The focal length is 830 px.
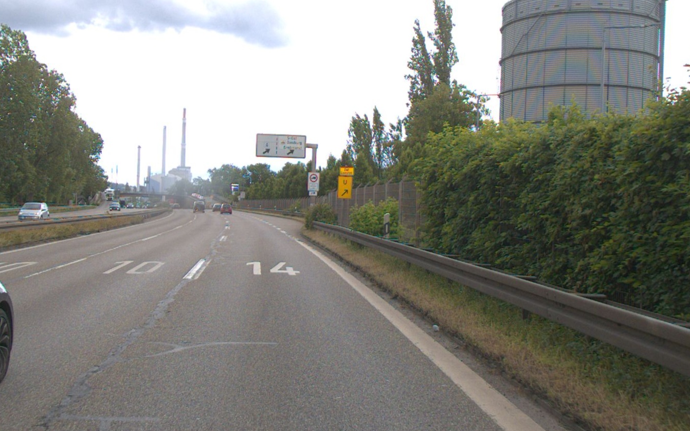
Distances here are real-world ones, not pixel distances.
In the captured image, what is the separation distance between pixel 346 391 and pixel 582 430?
194 centimetres

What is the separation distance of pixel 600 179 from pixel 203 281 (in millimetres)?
9018

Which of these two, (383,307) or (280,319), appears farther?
(383,307)

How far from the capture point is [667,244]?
781 cm

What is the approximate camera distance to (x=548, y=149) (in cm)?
1094

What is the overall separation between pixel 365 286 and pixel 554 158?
19.0ft

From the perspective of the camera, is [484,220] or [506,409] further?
[484,220]

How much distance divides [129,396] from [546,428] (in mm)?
3188

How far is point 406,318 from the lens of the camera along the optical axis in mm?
11356

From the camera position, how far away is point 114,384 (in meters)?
7.10

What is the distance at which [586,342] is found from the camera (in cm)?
796

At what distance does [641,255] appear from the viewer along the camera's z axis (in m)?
8.10

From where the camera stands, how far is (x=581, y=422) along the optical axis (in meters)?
5.94

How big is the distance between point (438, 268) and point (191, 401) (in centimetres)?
757

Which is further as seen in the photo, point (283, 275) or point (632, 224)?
point (283, 275)

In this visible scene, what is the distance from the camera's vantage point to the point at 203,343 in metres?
9.03

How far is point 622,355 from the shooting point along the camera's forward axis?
722 centimetres

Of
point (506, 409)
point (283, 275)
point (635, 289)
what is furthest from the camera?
point (283, 275)

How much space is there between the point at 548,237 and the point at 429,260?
380 centimetres

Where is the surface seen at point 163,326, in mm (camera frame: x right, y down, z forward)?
(-2291, 1333, 10355)

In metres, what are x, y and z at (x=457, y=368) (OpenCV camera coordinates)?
(1.07, 1.39, 8.00)

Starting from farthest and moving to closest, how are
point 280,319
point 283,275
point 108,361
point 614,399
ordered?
point 283,275, point 280,319, point 108,361, point 614,399

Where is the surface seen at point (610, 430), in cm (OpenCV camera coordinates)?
(169, 131, 544)
